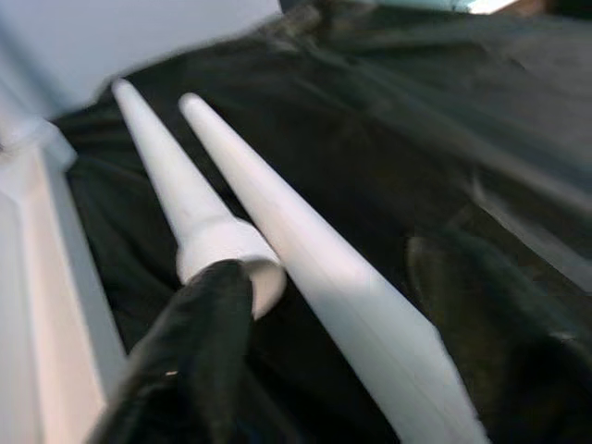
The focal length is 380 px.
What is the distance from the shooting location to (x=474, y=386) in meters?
0.073

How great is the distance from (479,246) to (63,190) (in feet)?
1.107

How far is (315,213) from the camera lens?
0.639 feet

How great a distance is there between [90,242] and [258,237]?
0.483ft

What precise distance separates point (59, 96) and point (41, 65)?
42 millimetres

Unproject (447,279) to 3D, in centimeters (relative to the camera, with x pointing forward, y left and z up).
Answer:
(8.0, -3.2, -1.3)

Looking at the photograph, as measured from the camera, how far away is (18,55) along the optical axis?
0.473 meters

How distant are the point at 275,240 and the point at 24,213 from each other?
224 millimetres

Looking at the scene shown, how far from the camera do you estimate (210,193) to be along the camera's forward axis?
225mm

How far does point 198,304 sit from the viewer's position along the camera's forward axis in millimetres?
73

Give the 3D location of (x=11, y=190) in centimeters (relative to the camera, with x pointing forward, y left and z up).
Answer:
(31.4, 24.1, 2.4)

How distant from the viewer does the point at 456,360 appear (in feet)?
0.261

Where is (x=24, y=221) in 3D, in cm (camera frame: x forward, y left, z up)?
(28.1, 20.5, -0.2)

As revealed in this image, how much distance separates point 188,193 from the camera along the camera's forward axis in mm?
221

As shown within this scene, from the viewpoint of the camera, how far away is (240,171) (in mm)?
234

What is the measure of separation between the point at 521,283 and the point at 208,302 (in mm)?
58

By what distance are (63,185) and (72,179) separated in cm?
1.7

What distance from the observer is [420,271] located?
9.5 cm
